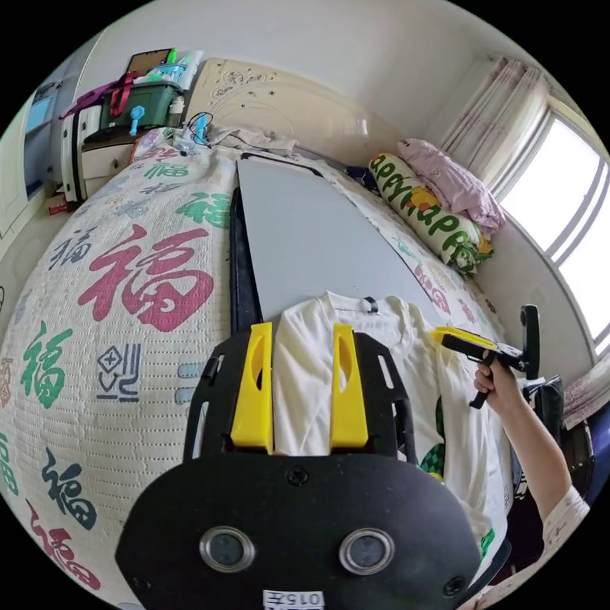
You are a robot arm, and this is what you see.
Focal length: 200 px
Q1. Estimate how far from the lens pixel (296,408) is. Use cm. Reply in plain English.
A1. Its depth is about 20.7 cm.

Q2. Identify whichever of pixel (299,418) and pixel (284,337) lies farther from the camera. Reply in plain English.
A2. Pixel (284,337).

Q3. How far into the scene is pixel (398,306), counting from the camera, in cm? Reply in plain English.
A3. Approximately 40.1 cm.

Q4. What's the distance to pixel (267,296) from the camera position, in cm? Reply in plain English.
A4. I'd estimate 29.7 cm.

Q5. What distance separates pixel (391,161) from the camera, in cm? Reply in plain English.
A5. The depth is 124.9 cm.

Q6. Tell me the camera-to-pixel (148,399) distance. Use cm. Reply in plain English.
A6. The depth is 15.9 cm.

